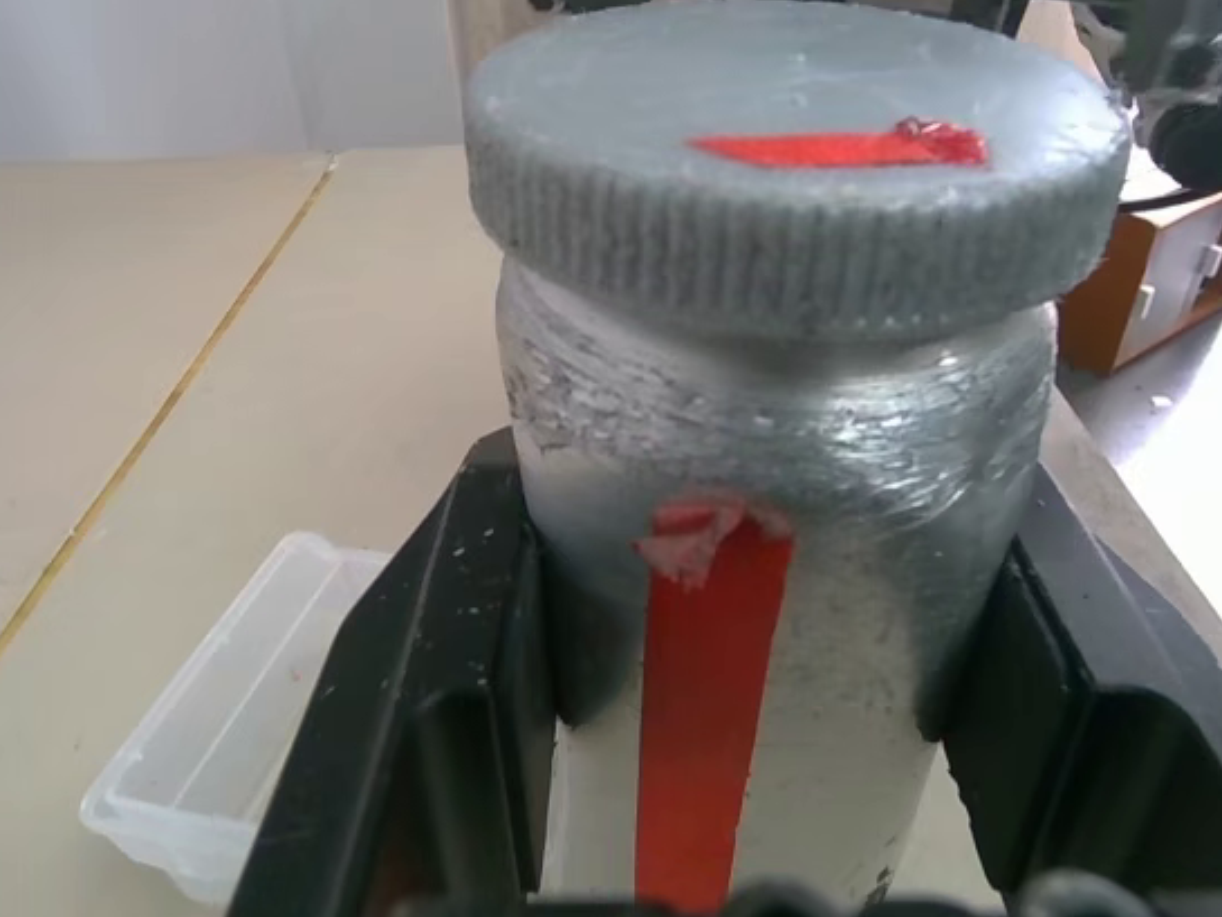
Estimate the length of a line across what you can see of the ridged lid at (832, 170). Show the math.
Physical size ≈ 4.3 cm
Edges: (469, 155), (1119, 183)
Size in pixels = √((1119 − 469)² + (183 − 155)²) = 651 px
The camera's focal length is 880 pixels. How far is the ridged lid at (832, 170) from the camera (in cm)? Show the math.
Distance from the camera = focal length × physical size ÷ size in pixels = 880 × 4.3 ÷ 651 = 5.8 cm
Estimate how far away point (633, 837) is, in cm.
8.4
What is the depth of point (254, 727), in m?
0.237
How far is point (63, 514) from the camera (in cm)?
32.1
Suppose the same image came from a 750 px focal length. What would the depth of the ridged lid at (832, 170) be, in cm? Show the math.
Distance from the camera = focal length × physical size ÷ size in pixels = 750 × 4.3 ÷ 651 = 5.0 cm
